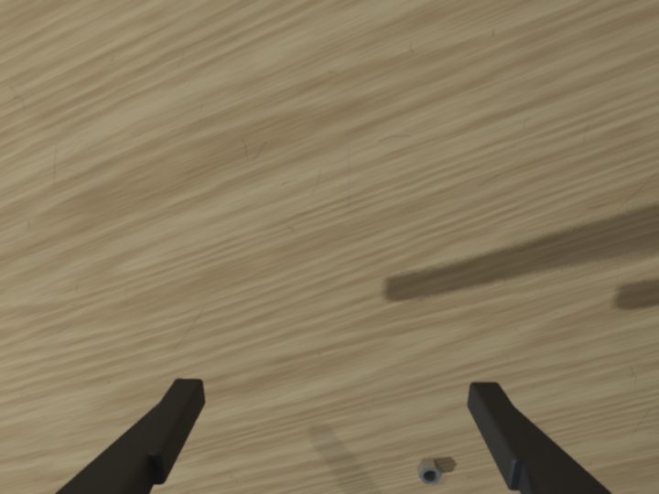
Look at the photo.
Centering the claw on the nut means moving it 47 mm to the right and 78 mm down.
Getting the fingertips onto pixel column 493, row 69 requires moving 54 mm to the right, 102 mm up and 40 mm forward.
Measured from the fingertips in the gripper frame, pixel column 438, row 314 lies 44 mm to the right, 7 mm up and 41 mm forward.
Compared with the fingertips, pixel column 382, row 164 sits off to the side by 17 mm to the right.
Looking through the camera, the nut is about 172 mm away.
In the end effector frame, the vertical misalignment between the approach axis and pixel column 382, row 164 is 69 mm up.
